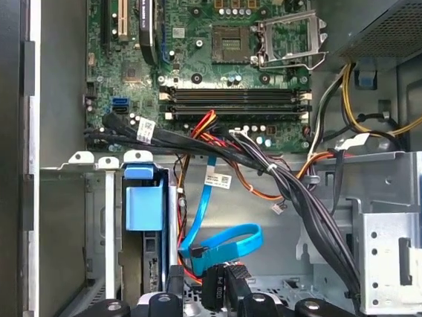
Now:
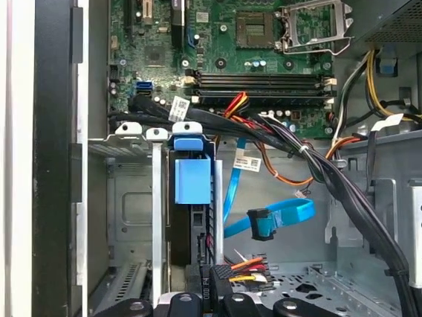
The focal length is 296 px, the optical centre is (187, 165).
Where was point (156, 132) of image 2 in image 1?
[108, 161]
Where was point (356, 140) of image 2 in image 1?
[330, 156]
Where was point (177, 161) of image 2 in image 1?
[128, 188]
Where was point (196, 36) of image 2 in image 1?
[171, 53]
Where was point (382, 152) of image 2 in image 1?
[351, 171]
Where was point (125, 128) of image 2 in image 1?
[78, 157]
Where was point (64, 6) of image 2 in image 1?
[15, 40]
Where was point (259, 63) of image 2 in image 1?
[235, 78]
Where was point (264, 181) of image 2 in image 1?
[241, 194]
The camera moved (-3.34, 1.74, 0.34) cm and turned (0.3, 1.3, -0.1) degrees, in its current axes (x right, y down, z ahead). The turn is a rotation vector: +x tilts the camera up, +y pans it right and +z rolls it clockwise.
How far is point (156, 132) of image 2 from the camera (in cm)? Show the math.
Match in image 1: (108, 161)
Lens distortion: small
With the camera's turn undone = (108, 161) rotated by (-0.3, -1.3, 0.1) degrees = (101, 162)
Parallax in x = 101 - 156 = -55 px
Pixels from centre = 101 - 187 = -86 px
Depth = (focal length * move right - pixels from centre * move ahead) / parallax = (296 * (-3.34) - (-86) * 0.34) / (-55) = (-988.64 - (-29.24)) / (-55) = -959.4 / (-55) = 17.4 cm
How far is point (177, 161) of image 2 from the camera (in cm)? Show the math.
Match in image 1: (128, 188)
Lens distortion: small
With the camera's turn undone = (128, 188) rotated by (-0.3, -1.3, 0.1) degrees = (121, 190)
Parallax in x = 121 - 177 = -56 px
Pixels from centre = 121 - 187 = -66 px
Depth = (focal length * move right - pixels from centre * move ahead) / parallax = (296 * (-3.34) - (-66) * 0.34) / (-56) = (-988.64 - (-22.44)) / (-56) = -966.2 / (-56) = 17.3 cm
